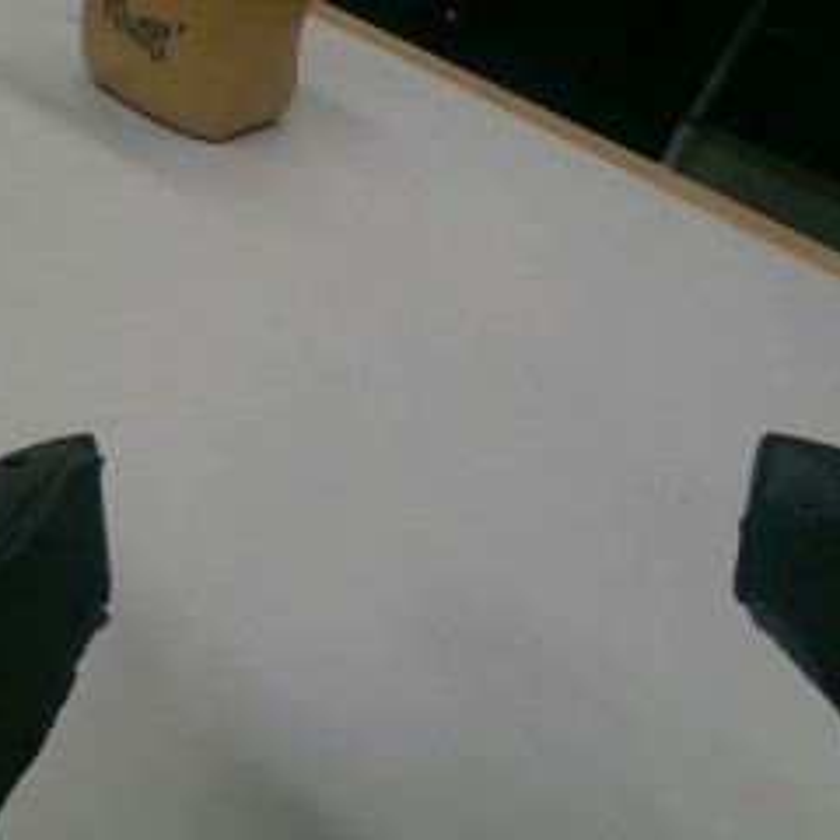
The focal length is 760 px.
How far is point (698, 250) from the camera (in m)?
0.336
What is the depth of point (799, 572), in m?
0.085
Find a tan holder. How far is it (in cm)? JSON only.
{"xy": [197, 61], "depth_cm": 27.1}
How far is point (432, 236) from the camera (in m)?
0.283
